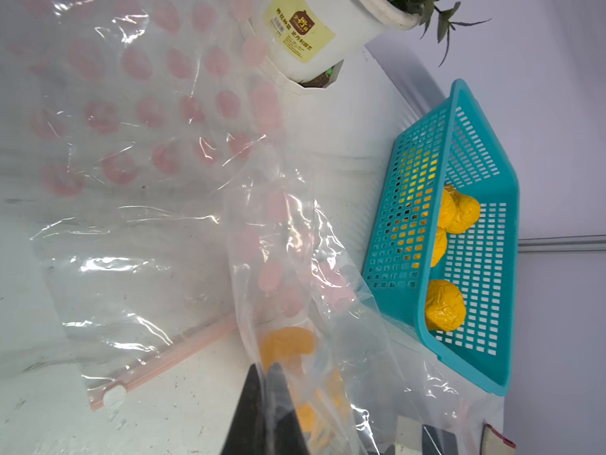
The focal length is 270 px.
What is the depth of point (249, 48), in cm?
31.1
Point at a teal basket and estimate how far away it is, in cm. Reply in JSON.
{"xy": [448, 149], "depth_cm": 33.4}
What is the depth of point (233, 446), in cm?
6.2
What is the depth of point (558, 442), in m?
0.58
